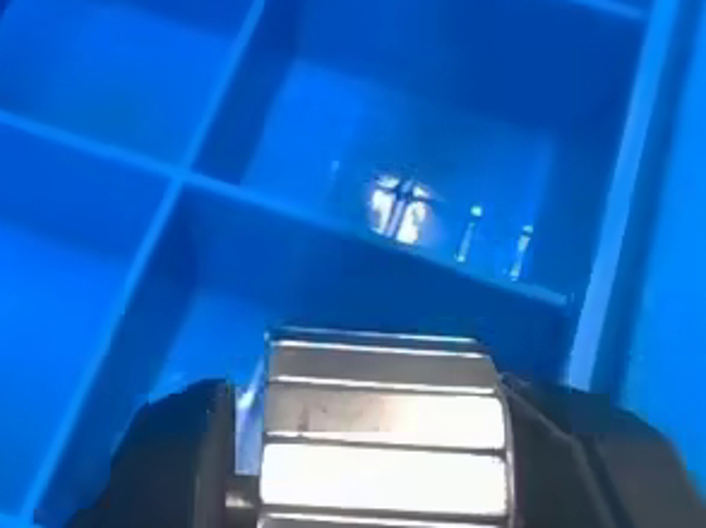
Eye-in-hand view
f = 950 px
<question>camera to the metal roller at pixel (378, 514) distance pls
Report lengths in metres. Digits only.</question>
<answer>0.085</answer>
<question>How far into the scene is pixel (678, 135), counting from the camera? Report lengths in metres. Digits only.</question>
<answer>0.127</answer>
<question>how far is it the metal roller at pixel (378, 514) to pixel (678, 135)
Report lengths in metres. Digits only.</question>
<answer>0.070</answer>
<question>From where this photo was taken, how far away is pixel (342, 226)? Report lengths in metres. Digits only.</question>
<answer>0.133</answer>
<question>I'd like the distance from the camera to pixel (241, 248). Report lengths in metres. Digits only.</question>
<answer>0.145</answer>
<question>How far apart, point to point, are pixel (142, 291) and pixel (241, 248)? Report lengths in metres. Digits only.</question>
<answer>0.019</answer>
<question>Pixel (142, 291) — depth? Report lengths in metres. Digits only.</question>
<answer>0.133</answer>
